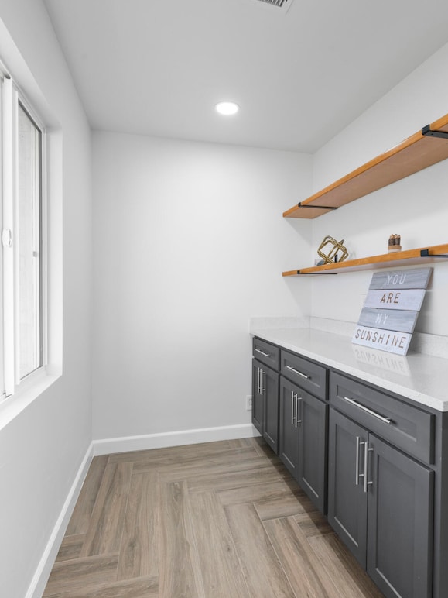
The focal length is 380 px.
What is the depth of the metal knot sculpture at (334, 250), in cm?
287.7
